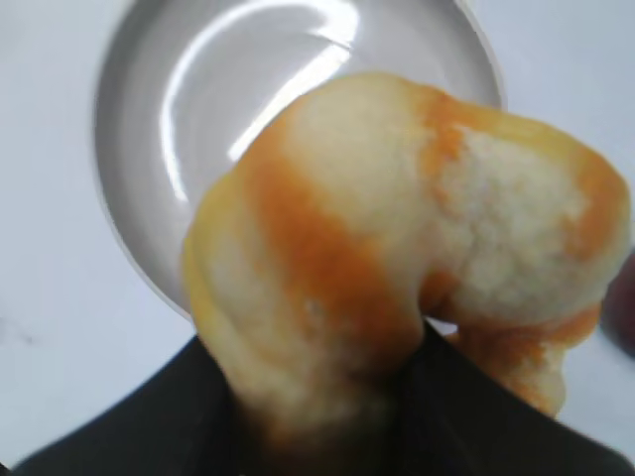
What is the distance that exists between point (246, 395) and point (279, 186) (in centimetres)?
3.4

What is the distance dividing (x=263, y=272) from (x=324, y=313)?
1.2 centimetres

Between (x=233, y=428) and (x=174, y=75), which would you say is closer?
(x=233, y=428)

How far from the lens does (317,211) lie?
7.7cm

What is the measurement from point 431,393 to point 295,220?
0.109ft

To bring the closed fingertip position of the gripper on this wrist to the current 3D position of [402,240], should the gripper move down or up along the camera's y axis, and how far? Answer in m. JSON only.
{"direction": "up", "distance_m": 0.022}

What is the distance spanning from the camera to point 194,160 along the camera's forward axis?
0.27 meters

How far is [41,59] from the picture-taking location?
27.2cm

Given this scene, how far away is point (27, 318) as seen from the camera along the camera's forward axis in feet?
0.97

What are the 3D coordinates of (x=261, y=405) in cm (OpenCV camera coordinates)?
(-0.9, 3.0, 7.8)

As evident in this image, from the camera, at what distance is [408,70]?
25.3 cm

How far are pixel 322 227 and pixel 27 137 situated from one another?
265 millimetres

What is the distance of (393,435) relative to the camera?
8.7 centimetres

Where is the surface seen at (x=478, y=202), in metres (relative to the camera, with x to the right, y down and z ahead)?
(0.029, -0.003, 0.089)

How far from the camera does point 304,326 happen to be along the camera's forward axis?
0.08 meters

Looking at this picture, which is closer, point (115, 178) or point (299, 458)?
point (299, 458)

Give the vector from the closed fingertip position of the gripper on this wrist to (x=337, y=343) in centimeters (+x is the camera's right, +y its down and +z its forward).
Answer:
(0.4, -0.6, -4.3)

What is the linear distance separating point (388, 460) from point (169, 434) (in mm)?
44

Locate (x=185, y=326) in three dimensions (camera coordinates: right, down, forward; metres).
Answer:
(-0.078, 0.062, 0.285)

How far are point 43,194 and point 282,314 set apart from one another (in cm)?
25.6

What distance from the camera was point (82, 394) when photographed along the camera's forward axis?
30.3cm

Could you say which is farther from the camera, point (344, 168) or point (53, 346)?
point (53, 346)

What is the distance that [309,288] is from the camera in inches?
3.01

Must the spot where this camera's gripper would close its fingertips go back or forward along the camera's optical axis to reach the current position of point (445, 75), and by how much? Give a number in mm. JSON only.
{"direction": "forward", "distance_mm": 131}

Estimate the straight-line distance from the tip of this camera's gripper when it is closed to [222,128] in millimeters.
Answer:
171
